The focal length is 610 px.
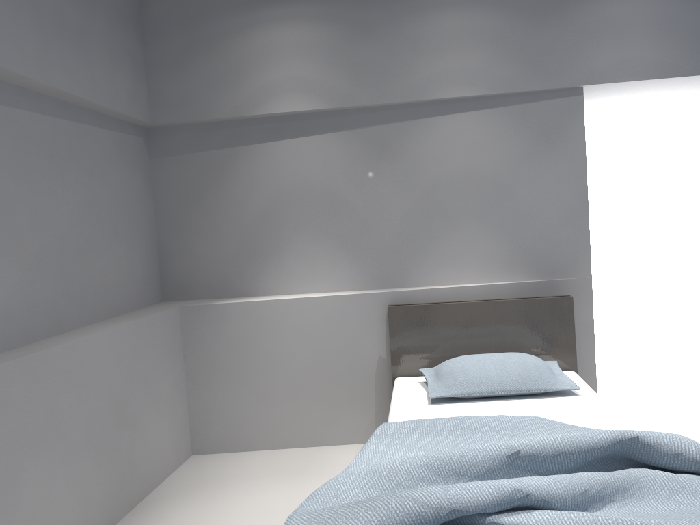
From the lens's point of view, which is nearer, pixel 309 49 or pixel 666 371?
pixel 309 49

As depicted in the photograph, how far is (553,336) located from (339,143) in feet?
5.48

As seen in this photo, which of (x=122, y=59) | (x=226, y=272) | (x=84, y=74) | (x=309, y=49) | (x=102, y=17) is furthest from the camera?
(x=226, y=272)

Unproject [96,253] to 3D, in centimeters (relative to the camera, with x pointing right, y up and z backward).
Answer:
(-131, 4, -313)

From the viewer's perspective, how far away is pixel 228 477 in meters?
3.26

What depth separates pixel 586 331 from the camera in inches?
141

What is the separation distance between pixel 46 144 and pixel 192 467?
1.89m

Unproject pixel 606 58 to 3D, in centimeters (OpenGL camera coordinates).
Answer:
(145, 115, -343)

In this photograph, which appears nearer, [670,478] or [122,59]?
[670,478]

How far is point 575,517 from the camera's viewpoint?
5.11 feet

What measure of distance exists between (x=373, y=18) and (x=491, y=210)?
1.32 metres

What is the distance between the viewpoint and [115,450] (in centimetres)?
284

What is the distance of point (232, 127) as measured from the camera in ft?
12.3

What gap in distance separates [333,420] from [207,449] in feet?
2.53

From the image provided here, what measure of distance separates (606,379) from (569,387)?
6.52ft

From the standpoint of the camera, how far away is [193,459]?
356 centimetres

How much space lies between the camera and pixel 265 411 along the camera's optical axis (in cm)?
361

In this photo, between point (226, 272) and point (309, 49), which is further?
point (226, 272)

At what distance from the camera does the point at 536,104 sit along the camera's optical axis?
3517mm

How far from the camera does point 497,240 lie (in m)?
3.60

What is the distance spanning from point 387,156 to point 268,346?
1336 mm

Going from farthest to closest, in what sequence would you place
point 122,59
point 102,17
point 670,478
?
point 122,59
point 102,17
point 670,478

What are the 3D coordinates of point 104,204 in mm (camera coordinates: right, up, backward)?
(-1311, 309, -3243)
